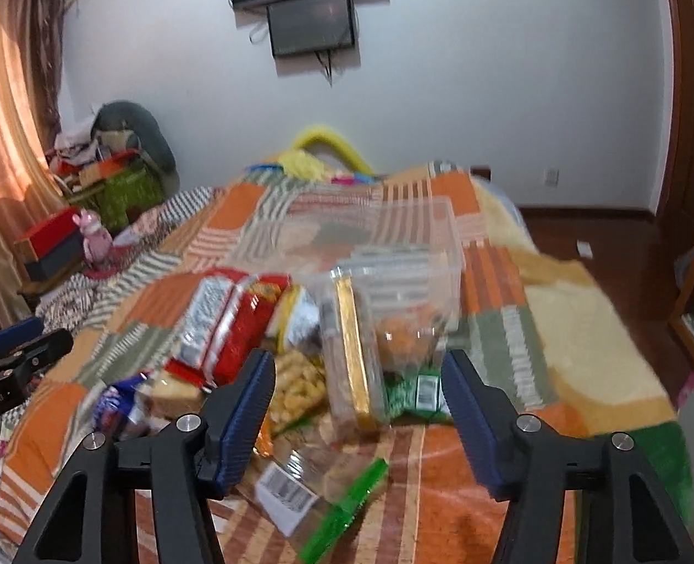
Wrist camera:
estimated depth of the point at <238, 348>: 26 centimetres
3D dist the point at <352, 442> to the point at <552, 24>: 190 centimetres
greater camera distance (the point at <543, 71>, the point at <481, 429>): The point at <543, 71>
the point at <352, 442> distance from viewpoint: 22 centimetres
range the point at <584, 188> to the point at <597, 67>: 72 centimetres
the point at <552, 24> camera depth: 107 centimetres
